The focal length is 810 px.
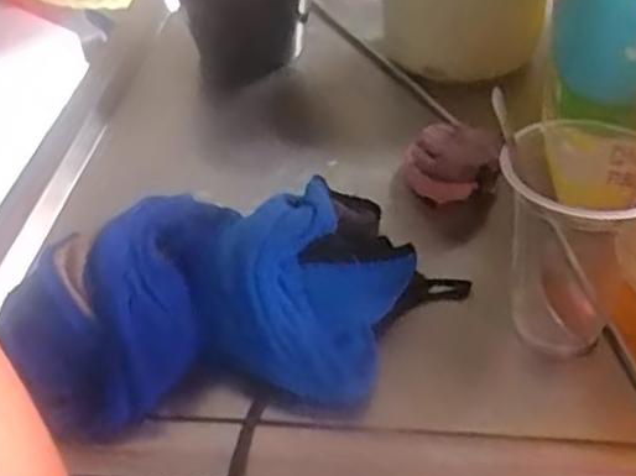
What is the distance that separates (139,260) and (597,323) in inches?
10.80

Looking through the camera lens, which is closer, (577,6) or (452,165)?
(577,6)

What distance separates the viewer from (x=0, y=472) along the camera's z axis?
0.338 m

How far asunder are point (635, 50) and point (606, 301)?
0.148m

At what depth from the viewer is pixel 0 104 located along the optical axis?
5.482 ft

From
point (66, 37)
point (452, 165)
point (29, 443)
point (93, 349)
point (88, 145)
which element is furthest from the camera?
point (66, 37)

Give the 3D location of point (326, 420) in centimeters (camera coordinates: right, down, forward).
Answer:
(0.4, 9.9, 44.0)

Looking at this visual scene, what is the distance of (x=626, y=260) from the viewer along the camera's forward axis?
0.457 meters

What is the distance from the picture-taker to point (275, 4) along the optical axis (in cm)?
80.2

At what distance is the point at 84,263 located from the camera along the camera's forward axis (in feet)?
1.532

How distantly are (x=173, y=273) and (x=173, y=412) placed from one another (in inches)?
3.07

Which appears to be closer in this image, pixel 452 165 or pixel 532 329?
pixel 532 329

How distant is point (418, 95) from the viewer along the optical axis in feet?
2.310

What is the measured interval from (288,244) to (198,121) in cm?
38.9

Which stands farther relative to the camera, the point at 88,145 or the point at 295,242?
the point at 88,145

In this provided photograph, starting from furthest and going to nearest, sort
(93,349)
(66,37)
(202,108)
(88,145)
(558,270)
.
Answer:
1. (66,37)
2. (202,108)
3. (88,145)
4. (558,270)
5. (93,349)

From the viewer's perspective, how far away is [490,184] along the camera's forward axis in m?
0.581

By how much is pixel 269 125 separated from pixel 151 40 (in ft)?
0.622

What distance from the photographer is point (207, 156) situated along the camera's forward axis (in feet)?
2.708

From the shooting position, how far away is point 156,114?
86.5 cm

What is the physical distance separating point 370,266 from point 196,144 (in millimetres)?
403

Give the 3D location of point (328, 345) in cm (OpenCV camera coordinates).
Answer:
(0.6, 6.0, 45.1)

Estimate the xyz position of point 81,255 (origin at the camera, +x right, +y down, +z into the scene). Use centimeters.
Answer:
(-13.7, 1.0, 47.3)
